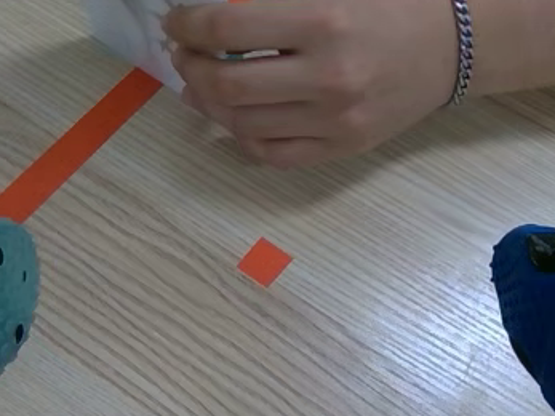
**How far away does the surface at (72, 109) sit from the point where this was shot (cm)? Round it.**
34 cm

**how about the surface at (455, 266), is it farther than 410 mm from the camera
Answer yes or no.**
no

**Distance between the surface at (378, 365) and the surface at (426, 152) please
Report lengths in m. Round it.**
0.12 m

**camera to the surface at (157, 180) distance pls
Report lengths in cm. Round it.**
33 cm

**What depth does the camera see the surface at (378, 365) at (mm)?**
283 mm

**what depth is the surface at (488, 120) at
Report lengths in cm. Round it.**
35 cm

